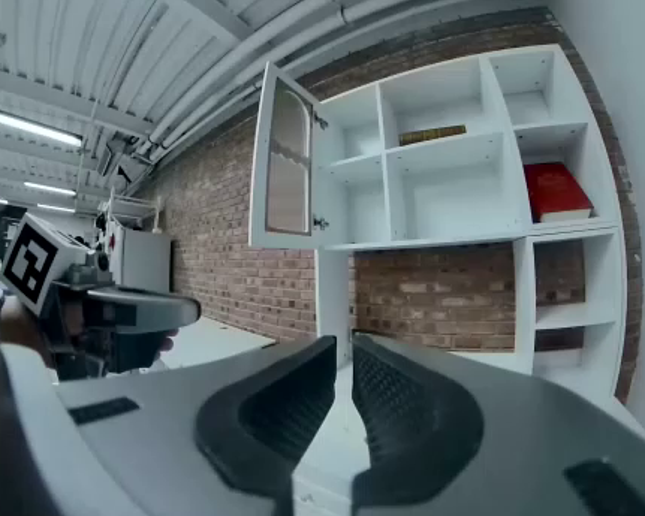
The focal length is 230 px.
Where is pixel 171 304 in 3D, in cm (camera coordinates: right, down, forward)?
(-14.4, 4.7, 19.9)

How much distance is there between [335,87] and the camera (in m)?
1.160

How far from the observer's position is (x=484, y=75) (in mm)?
508

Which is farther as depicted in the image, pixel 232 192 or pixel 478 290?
pixel 232 192

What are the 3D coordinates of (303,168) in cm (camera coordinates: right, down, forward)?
(-7.4, -32.1, 77.5)

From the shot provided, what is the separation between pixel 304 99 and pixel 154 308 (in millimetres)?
896

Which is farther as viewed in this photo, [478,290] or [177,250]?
[177,250]

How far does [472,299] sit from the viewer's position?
795 mm

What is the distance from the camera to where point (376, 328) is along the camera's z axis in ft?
3.391

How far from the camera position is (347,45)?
1071 millimetres

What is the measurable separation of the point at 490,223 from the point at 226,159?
76.82 inches

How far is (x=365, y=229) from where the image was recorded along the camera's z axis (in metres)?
0.990

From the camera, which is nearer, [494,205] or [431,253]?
[494,205]

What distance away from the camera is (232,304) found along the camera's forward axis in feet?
5.436

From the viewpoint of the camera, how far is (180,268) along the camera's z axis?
2.217 metres

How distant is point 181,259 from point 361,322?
200.8 centimetres

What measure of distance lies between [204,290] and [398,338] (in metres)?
1.658

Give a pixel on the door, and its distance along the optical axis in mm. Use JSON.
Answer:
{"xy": [285, 175], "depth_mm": 703}
